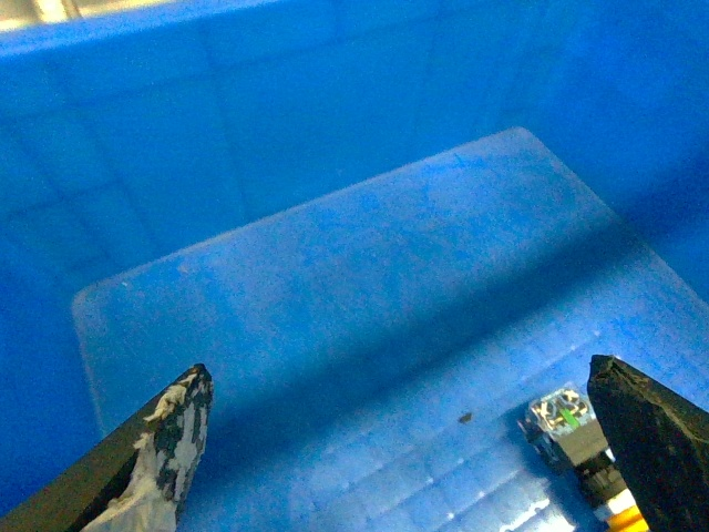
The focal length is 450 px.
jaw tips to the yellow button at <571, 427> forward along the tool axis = 90 mm
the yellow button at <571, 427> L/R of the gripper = right
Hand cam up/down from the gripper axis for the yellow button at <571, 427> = down
